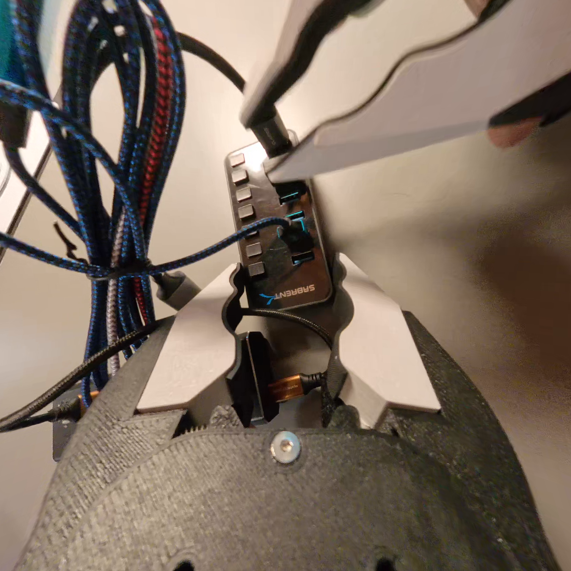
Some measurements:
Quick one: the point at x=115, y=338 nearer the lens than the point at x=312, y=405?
Yep

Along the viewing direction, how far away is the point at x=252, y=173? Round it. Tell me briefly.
Roughly 15 cm from the viewpoint.

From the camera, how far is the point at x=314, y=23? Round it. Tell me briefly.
I'd estimate 6 cm.

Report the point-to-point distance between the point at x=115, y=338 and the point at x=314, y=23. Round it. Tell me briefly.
Estimated: 12 cm.

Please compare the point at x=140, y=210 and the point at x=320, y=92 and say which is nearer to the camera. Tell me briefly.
The point at x=140, y=210, by the look of it.

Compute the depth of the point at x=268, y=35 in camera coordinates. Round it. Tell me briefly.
Close to 20 cm.

